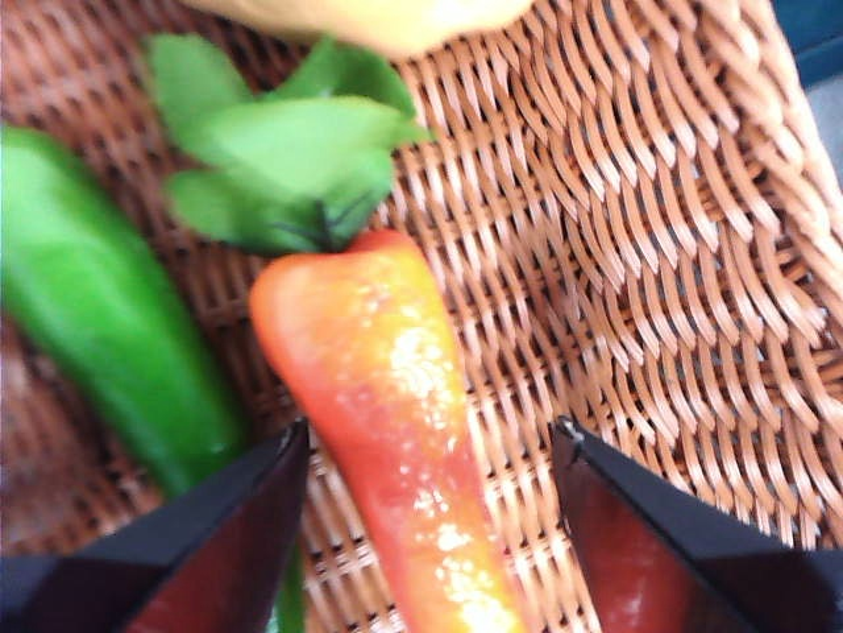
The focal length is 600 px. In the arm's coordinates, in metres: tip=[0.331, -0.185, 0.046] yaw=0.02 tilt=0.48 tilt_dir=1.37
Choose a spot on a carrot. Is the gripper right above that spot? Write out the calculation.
Carrot: pixel (387, 408)
Where the gripper would land: (431, 438)
Gap right in the picture ≈ -0.011 m
Gap up in the picture ≈ 0.008 m
Picture right, in the arm's axes = (cos(yaw), sin(yaw)) = (cos(0.02), sin(0.02)) = (1.000, 0.020)
Picture up, in the arm's axes = (-sin(yaw), cos(yaw)) = (-0.020, 1.000)
Move = gap right × picture right + gap up × picture up = -0.011 × (1.000, 0.020) + 0.008 × (-0.020, 1.000) = (-0.011, 0.008) m
New position = tip + move = (0.331, -0.185) + (-0.011, 0.008) = (0.320, -0.177) m
Distance to move = √((-0.011)² + 0.008²) = 0.014 m
Lined up (within 0.02 m)? 0.014 < 0.02, so yes
